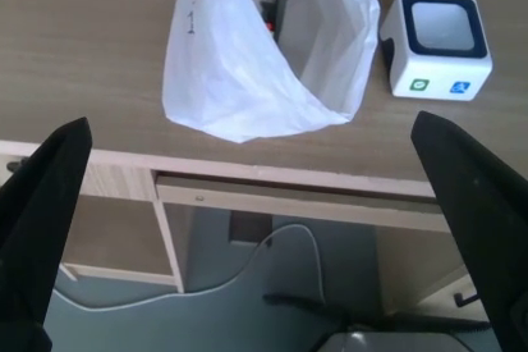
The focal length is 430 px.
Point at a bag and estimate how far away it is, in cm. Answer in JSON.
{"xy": [246, 90], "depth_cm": 35.6}
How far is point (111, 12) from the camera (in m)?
0.56
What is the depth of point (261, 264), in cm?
106.1
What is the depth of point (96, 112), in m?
0.46
